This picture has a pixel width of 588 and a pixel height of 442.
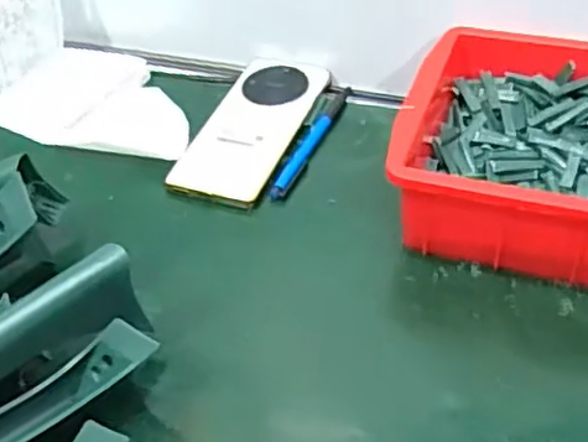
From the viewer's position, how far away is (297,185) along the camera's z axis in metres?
0.55

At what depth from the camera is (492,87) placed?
0.55m

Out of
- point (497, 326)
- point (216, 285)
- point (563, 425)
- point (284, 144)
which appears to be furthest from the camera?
point (284, 144)

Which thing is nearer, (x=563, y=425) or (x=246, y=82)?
(x=563, y=425)

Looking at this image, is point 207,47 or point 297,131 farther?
point 207,47

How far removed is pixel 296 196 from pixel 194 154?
9.0cm

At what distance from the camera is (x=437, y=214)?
46.1 centimetres

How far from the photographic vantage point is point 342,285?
1.594 ft

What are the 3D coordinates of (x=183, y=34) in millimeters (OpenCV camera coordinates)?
(-110, -186, 745)

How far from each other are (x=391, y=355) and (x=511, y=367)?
0.07 meters

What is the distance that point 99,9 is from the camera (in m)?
0.69

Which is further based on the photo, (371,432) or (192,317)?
(192,317)

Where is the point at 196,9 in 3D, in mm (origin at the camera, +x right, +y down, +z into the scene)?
(-97, -211, 743)

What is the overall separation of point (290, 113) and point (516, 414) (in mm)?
299

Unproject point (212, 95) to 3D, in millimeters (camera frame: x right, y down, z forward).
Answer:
(-67, -103, 617)

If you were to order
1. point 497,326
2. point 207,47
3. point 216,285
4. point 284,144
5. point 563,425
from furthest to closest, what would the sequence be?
1. point 207,47
2. point 284,144
3. point 216,285
4. point 497,326
5. point 563,425

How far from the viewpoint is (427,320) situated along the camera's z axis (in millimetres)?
457

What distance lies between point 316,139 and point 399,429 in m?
0.26

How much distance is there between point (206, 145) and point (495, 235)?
23.9cm

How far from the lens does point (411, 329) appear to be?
453 millimetres

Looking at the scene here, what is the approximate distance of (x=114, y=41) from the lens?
71.4 centimetres

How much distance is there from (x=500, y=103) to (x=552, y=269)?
148 millimetres

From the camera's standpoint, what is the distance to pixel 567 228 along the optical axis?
43.0cm
